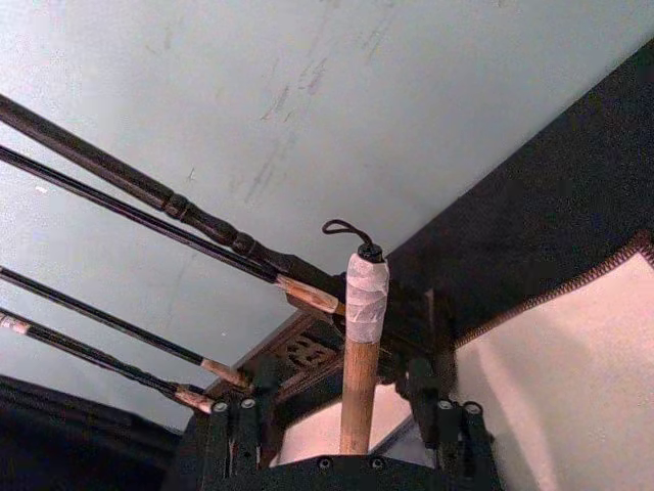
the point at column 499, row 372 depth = 233 millimetres.
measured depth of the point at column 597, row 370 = 186 millimetres.
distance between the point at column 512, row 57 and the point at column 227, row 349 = 564 millimetres.
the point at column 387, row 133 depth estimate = 342 millimetres.
